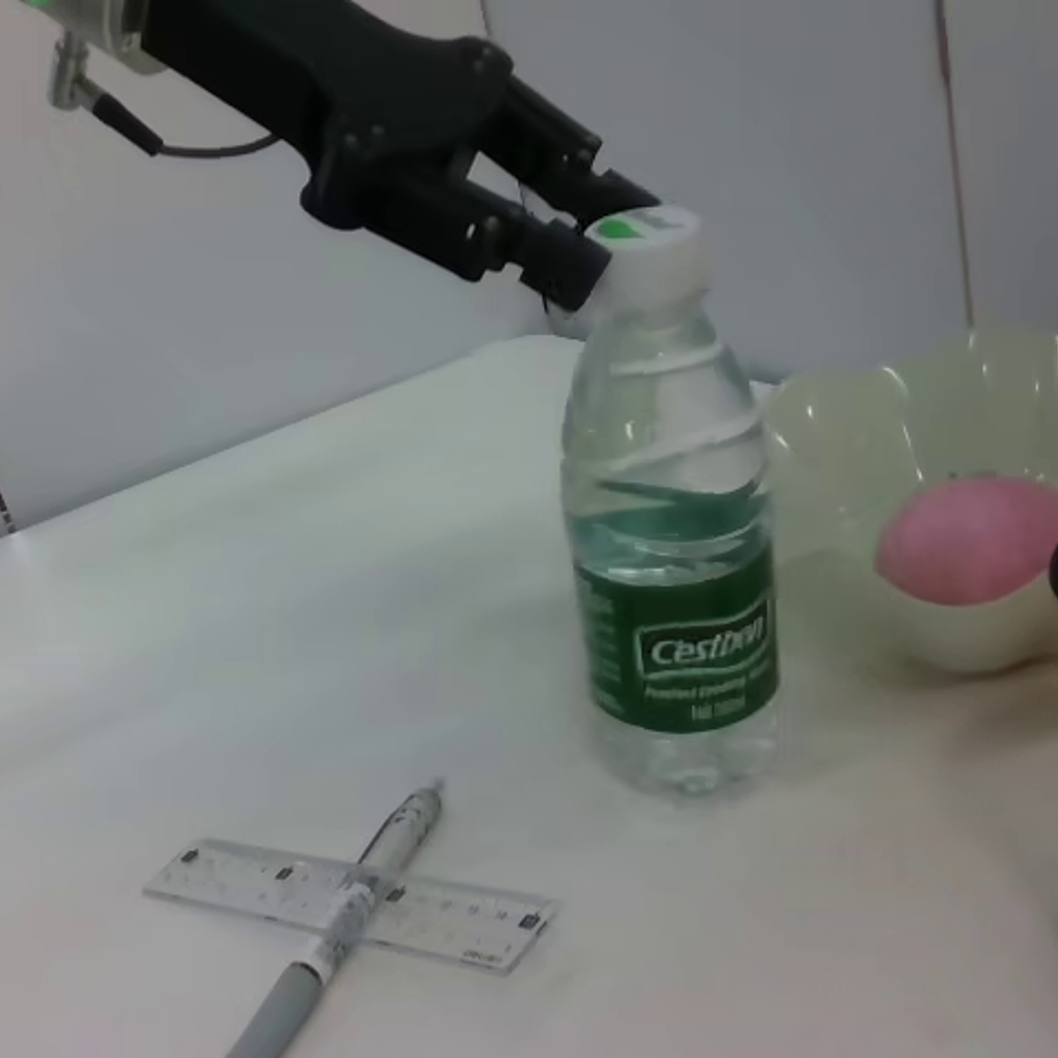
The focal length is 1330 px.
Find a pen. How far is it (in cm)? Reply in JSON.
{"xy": [281, 1019], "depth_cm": 36.3}
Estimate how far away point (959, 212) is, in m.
0.569
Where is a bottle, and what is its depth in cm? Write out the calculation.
Position in the image: (662, 430)
Endpoints: (638, 209), (694, 797)
Size in the image = √((694 − 638)² + (797 − 209)²) = 591 px
Actual size ≈ 17.8 cm
Distance = focal length × actual size / size in the image = 1330 × 17.8 / 591 = 40.1 cm
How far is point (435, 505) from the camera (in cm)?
69.9
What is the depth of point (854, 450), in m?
0.553
